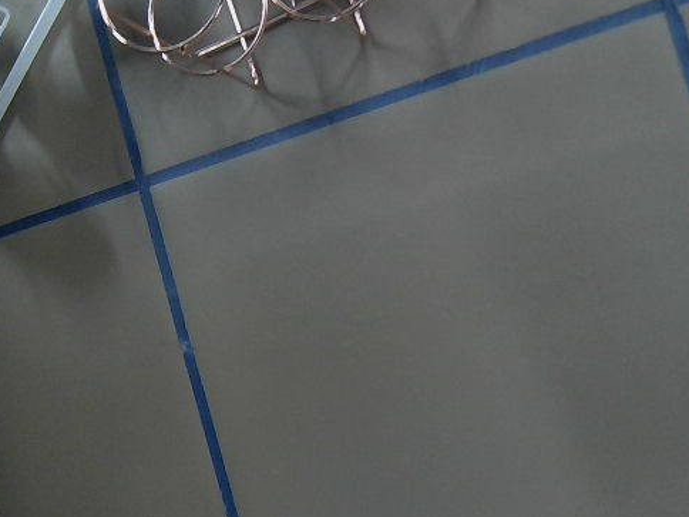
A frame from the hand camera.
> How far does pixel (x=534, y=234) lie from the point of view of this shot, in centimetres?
45.0
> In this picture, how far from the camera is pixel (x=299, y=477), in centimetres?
50.2
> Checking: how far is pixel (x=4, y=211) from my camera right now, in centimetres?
56.5
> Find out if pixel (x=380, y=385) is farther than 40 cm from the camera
Yes.
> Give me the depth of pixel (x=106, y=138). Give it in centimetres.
53.7
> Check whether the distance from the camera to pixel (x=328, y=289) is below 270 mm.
No.
